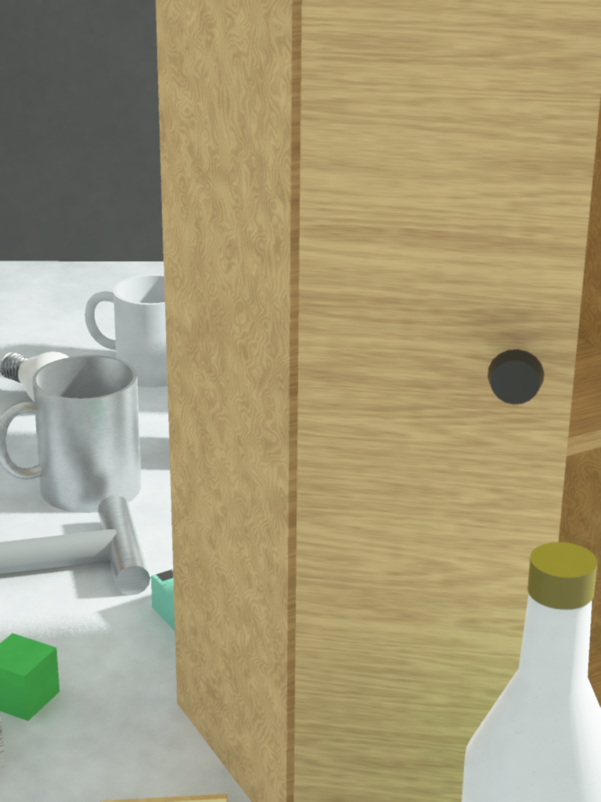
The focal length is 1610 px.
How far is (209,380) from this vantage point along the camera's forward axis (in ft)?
3.103

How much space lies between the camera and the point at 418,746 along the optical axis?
92.8cm

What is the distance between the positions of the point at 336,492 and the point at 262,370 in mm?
78

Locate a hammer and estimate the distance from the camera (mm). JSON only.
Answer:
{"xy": [87, 549], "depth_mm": 1262}

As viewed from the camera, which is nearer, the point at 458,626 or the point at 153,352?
the point at 458,626

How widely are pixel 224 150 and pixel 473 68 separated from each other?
167mm

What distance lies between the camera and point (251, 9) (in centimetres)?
79.9

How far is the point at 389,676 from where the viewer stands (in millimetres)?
909

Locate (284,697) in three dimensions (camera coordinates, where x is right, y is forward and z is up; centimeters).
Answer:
(-0.9, 94.3, -17.3)

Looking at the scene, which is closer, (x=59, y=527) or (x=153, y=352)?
(x=59, y=527)

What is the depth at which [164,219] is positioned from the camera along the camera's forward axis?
957mm

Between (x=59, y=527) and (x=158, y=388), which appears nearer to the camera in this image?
(x=59, y=527)

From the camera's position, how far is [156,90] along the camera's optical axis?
5.807 feet

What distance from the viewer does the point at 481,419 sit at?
2.720ft

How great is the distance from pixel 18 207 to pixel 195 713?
891 millimetres

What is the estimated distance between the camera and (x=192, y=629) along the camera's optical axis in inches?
41.68

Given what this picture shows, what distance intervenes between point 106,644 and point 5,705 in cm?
10.3

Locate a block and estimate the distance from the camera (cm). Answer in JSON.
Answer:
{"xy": [26, 676], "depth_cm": 108.5}

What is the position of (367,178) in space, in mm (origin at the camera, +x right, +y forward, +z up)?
(32, 781, 108)
